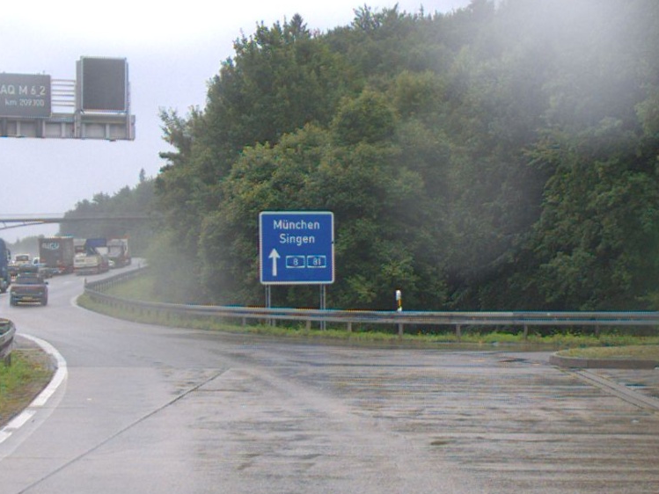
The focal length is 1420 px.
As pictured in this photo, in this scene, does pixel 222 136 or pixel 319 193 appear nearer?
pixel 319 193

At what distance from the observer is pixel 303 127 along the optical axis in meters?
54.4

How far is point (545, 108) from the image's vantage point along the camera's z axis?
59.5 metres

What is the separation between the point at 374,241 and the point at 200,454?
39713 mm

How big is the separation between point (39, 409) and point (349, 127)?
124ft

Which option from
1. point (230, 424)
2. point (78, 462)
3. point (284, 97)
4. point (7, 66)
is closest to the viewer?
point (78, 462)

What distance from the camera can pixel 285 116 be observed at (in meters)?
61.6

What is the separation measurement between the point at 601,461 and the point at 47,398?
818 centimetres

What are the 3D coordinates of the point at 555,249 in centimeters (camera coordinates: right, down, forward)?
(919, 9, 5770)

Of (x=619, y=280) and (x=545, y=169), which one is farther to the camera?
(x=545, y=169)

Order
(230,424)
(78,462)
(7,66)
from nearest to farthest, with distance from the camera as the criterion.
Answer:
1. (78,462)
2. (230,424)
3. (7,66)

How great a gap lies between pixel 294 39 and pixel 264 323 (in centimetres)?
2050

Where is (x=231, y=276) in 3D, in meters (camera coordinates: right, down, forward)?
(-3.73, 1.06, 54.35)

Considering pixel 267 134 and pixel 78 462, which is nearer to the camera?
pixel 78 462

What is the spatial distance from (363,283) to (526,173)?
12366 millimetres

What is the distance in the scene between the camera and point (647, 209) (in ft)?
158

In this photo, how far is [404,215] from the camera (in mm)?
52010

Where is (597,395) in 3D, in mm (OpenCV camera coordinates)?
(3621, 1898, 19089)

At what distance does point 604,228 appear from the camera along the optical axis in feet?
166

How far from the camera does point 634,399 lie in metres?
18.4

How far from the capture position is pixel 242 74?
207 ft

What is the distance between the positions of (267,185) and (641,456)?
39.9m

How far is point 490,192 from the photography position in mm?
66099
